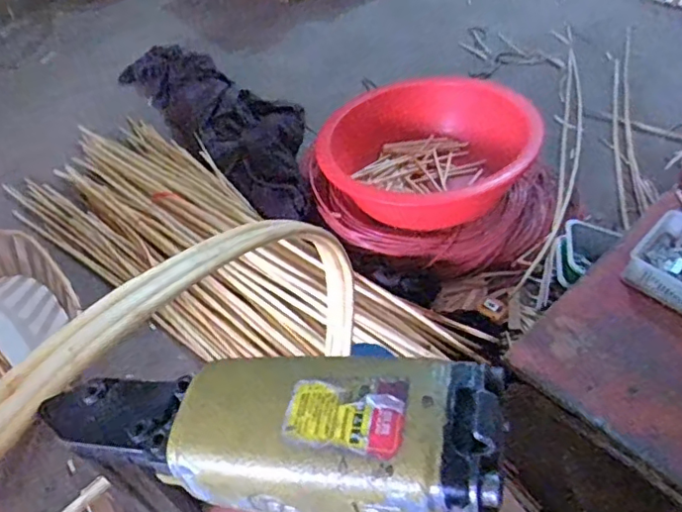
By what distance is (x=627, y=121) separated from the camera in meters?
1.697

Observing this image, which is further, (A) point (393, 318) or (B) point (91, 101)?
(B) point (91, 101)

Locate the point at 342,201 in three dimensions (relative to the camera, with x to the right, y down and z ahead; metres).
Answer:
(0.004, -0.112, 1.194)

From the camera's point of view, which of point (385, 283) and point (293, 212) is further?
point (293, 212)

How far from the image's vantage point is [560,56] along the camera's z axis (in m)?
1.938

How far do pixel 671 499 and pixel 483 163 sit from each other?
84.4 centimetres

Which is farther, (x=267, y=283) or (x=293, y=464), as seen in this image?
(x=267, y=283)

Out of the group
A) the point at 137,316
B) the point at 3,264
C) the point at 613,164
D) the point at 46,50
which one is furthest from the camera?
the point at 46,50

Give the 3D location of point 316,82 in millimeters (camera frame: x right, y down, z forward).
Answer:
(-78, -538, 1792)

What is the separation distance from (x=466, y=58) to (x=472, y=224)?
931 mm

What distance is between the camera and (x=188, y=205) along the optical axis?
4.130 feet

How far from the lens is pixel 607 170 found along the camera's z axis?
1.512 metres

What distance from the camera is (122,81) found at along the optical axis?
169.1cm

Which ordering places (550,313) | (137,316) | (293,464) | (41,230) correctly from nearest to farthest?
(293,464), (137,316), (550,313), (41,230)

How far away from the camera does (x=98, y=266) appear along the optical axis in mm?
1203

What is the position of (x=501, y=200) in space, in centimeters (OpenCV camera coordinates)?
(34.1, -11.8, 124.7)

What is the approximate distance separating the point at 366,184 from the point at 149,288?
3.101 ft

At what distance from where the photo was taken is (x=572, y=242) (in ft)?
3.858

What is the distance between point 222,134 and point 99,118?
41.7 centimetres

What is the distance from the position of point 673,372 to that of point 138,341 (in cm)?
89.2

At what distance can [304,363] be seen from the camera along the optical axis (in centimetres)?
18.0

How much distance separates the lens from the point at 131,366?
1071 mm

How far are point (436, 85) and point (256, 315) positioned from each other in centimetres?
66.5
